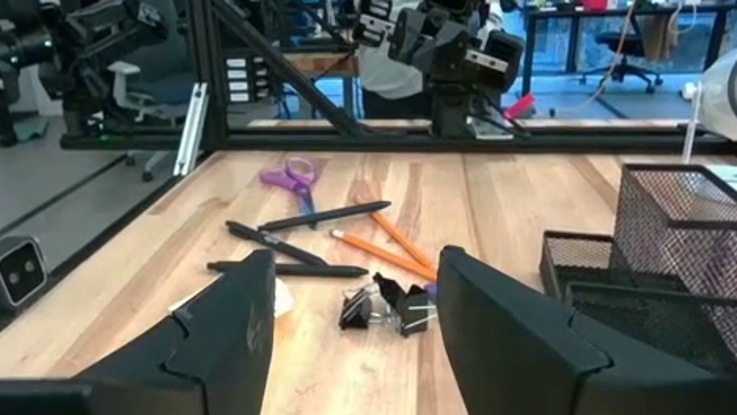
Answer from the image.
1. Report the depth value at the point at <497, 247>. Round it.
48cm.
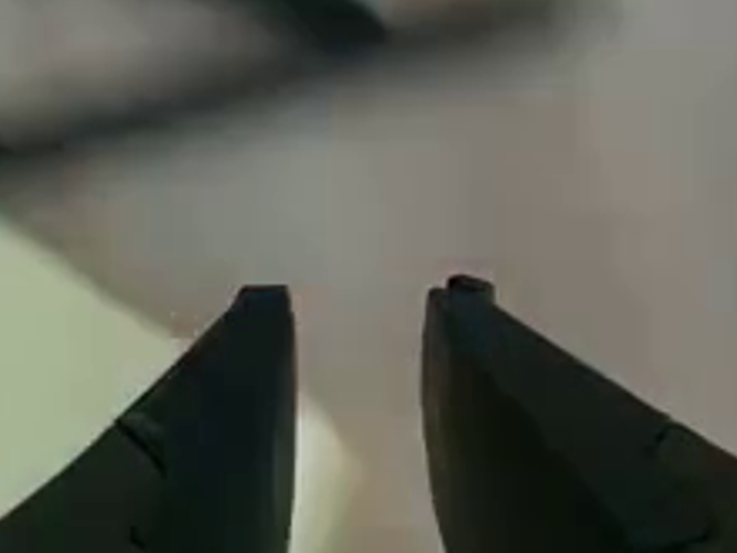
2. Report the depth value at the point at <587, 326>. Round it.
18cm.
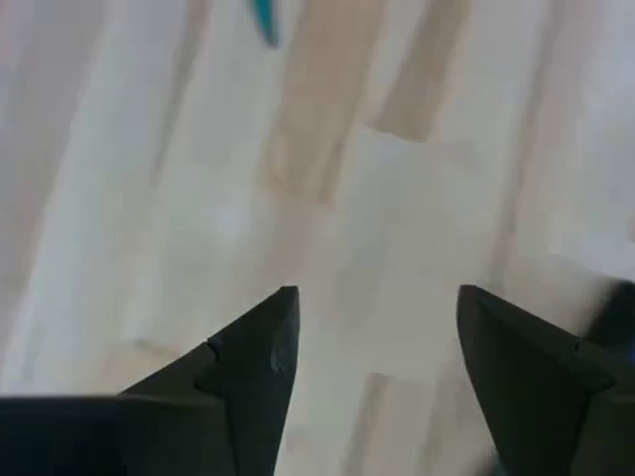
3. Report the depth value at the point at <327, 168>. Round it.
24cm.
